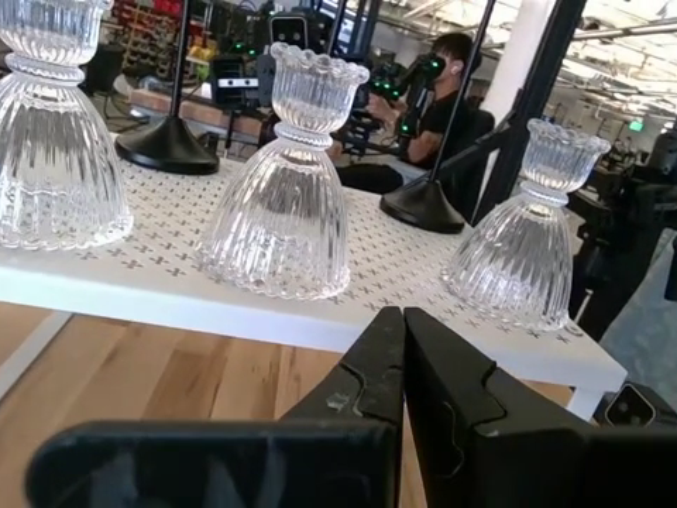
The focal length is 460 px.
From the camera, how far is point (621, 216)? The range from the camera to point (621, 216) is 66.7cm.
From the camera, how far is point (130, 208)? The range from the camera to point (130, 208) is 22.3cm.
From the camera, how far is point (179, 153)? The range from the camera to point (179, 153) is 29.1cm.
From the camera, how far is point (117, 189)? The range from the camera to point (117, 189) is 18.9cm.
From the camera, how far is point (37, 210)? The range from the camera to point (37, 210) is 16.7cm.
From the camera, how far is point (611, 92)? The range from the camera to point (611, 92) is 298.5cm.
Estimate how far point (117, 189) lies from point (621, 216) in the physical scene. The real-world distance between point (621, 216) and point (117, 189) is approximately 70.6cm.
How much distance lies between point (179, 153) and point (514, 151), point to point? A straight line from point (179, 153) to point (514, 151) would be 58.9cm long.
